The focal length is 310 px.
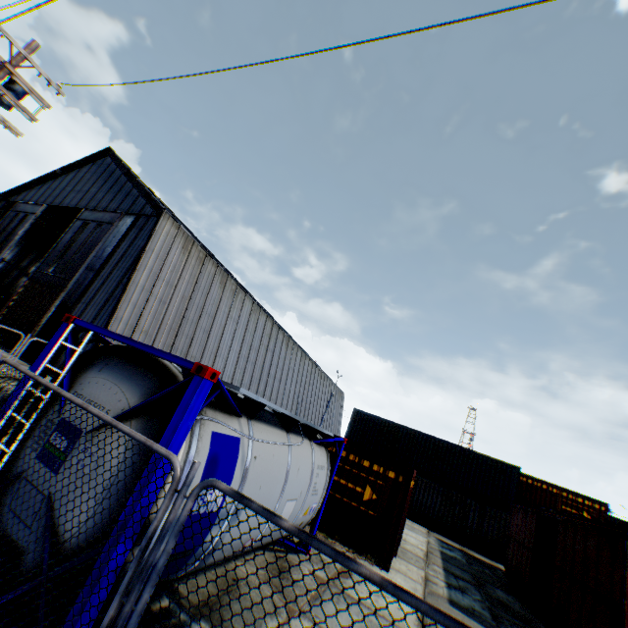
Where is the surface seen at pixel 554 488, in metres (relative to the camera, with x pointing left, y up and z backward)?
(-17.24, -12.46, -22.47)

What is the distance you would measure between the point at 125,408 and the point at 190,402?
1.01m

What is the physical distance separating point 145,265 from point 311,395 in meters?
29.9

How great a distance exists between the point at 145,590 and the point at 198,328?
21.0 meters

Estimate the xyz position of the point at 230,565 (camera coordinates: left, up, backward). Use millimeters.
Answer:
(1617, -4850, -6051)

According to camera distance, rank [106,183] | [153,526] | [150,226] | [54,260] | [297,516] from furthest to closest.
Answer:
[106,183], [54,260], [150,226], [297,516], [153,526]

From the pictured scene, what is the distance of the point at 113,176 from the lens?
24359mm

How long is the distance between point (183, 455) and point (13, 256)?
4113 cm

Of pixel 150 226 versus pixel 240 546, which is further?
pixel 150 226

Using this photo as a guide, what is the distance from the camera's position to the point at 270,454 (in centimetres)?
551

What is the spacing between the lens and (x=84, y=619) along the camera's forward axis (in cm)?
279

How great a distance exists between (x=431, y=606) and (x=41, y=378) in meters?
4.53

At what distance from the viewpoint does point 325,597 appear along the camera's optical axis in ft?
20.9

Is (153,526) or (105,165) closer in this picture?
(153,526)

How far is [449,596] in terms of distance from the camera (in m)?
9.64

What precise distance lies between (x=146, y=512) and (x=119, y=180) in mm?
27204

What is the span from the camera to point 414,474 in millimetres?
11438

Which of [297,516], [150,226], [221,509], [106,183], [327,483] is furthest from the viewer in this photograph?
[106,183]

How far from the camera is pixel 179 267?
802 inches

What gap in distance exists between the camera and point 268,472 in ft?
17.8

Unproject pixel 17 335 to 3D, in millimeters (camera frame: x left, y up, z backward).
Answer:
(17503, -1244, -18516)

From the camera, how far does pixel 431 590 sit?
946 centimetres
